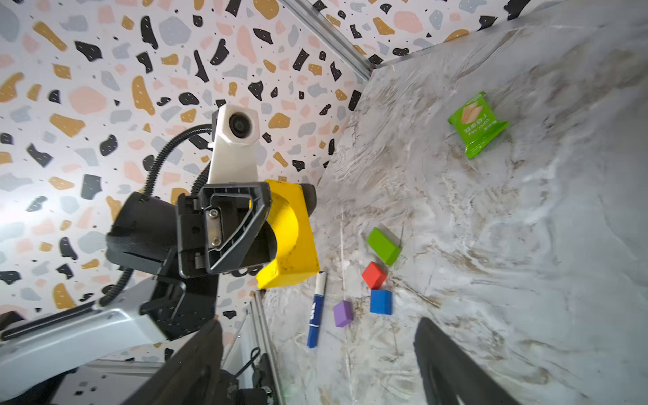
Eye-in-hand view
Query: Can you tell if the arch @ (x=297, y=241) is closer to the camera than the spot at (x=223, y=24)? Yes or no?
Result: Yes.
Query: Let me know whether the flat green printed packet @ (x=478, y=123) is farther from the camera than 0.5 metres. Yes or no?
Result: No.
Query: distance camera the spot at (x=319, y=64)
Answer in m.
Result: 0.634
Query: Find the depth of the spot at (x=199, y=140). Answer in m.
Result: 0.583
Query: Camera-to-spot at (x=73, y=148) range (m)?
Result: 0.498
Query: The spot at (x=228, y=57) — depth (m)?
Result: 0.556
